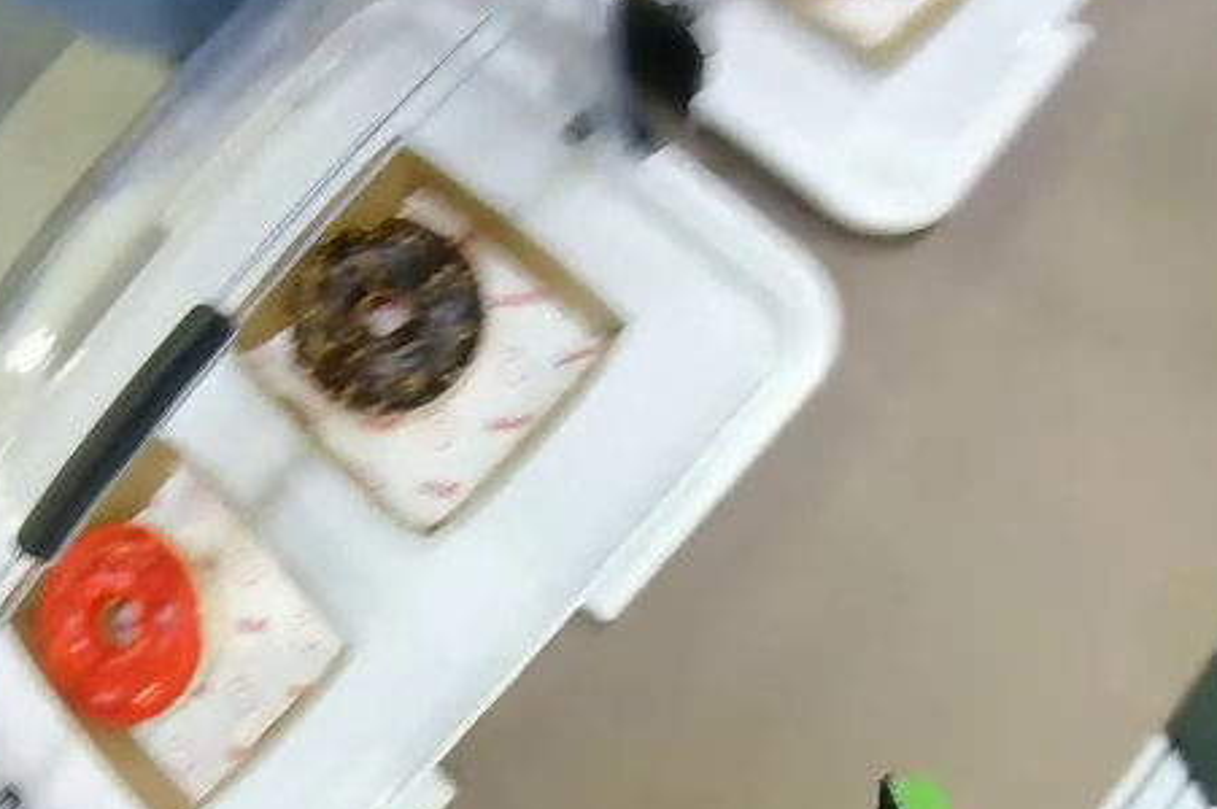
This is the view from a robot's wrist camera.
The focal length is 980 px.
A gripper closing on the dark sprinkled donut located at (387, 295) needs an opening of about 0.089 m.
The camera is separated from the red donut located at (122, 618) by 0.437 m.
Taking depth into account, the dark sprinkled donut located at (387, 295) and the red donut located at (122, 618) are 0.196 m apart.
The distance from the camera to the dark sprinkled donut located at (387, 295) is 0.432 m.
